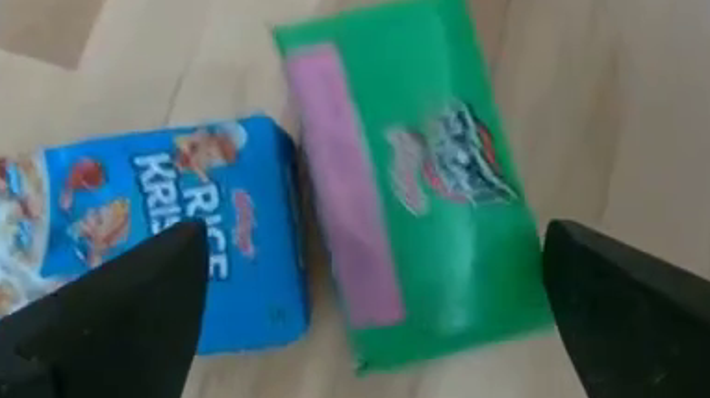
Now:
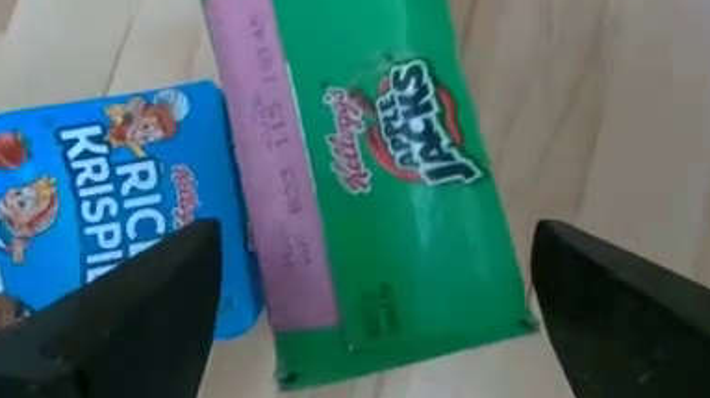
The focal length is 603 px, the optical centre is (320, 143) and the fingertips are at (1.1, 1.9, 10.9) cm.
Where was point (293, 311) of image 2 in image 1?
[365, 311]
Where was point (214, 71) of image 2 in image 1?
[275, 109]
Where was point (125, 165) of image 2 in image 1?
[190, 189]
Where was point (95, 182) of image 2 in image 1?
[164, 203]
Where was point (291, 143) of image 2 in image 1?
[361, 173]
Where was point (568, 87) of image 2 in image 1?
[586, 118]
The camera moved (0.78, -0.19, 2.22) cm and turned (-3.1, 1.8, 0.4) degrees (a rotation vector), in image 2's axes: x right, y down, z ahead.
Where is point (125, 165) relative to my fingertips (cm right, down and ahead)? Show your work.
Same point in image 1: (190, 189)
Lens distortion: small
Corrected for the turn = (190, 189) rotated by (3.1, -1.8, -0.4) degrees = (171, 157)
Disparity in x = 171 − 125 = 46 px
Pixels from centre = 171 − 320 = -149 px
Depth = (focal length × move right − pixels from centre × move ahead) / disparity = (603 × 0.78 − (-149) × 2.22) / 46 = (470.34 − (-330.78)) / 46 = 801.12 / 46 = 17.4 cm
Right of the camera = (x − centre x) × depth / focal length = (125 − 320) × 17.4 / 603 = -5.6 cm
Down from the camera = (y − centre y) × depth / focal length = (165 − 143) × 17.4 / 603 = 0.6 cm
Offset = (right, down, depth) − fingertips = (-5.6, 0.6, 17.4) − (1.1, 1.9, 10.9) = (-6.7, -1.3, 6.5) cm
Between the fingers? no
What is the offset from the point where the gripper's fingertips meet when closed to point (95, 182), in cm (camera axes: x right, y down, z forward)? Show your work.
Same point in image 1: (164, 203)
Lens distortion: small
Corrected for the turn = (164, 203) rotated by (3.1, -1.8, -0.4) degrees = (145, 172)
Disparity in x = 145 − 95 = 50 px
Pixels from centre = 145 − 320 = -175 px
Depth = (focal length × move right − pixels from centre × move ahead) / disparity = (603 × 0.78 − (-175) × 2.22) / 50 = (470.34 − (-388.5)) / 50 = 858.84 / 50 = 17.2 cm
Right of the camera = (x − centre x) × depth / focal length = (95 − 320) × 17.2 / 603 = -6.4 cm
Down from the camera = (y − centre y) × depth / focal length = (182 − 143) × 17.2 / 603 = 1.1 cm
Offset = (right, down, depth) − fingertips = (-6.4, 1.1, 17.2) − (1.1, 1.9, 10.9) = (-7.5, -0.8, 6.3) cm
Between the fingers? no
